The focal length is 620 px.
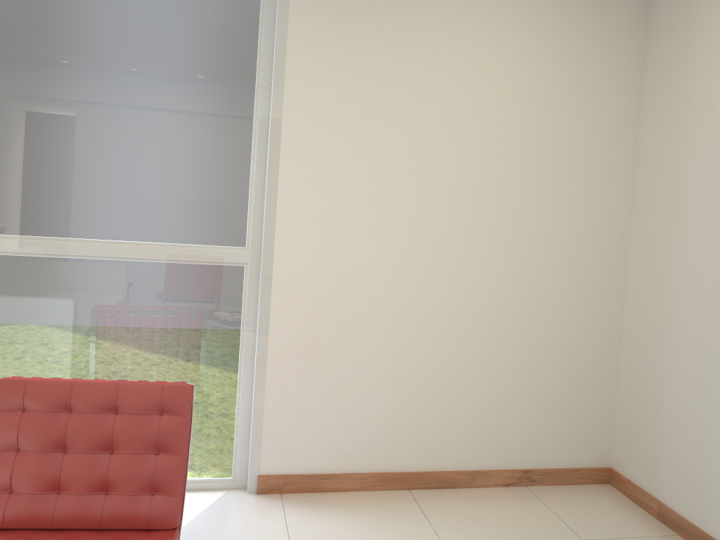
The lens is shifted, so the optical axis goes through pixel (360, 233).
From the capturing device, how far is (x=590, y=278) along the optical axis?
3.59 metres

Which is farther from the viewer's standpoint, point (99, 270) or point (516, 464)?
point (516, 464)

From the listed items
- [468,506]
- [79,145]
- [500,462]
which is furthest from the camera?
[500,462]

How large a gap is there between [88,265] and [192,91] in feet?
3.31

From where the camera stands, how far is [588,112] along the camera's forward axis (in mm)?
3537

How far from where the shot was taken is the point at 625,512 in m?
3.32

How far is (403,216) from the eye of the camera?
11.0 feet

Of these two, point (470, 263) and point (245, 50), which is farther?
point (470, 263)

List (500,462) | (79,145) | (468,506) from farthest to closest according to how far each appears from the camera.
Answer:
1. (500,462)
2. (468,506)
3. (79,145)

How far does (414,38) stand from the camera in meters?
3.31

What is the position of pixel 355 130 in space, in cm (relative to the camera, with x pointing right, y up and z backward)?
(-2, 54, -326)

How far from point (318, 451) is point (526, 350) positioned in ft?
4.21

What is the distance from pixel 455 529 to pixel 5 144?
2.85 meters

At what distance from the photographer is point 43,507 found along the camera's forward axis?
2.16 meters

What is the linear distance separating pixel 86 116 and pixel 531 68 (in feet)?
7.71

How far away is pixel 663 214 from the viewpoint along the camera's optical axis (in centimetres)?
336

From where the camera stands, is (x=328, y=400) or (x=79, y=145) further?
(x=328, y=400)

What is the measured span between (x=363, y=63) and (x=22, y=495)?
242 centimetres

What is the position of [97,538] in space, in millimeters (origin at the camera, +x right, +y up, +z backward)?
(-904, -1050, -2142)

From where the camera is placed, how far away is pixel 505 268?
11.4 feet

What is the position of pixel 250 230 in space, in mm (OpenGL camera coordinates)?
(-567, 12, -3230)

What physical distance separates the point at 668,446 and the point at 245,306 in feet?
7.59

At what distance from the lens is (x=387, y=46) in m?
3.28
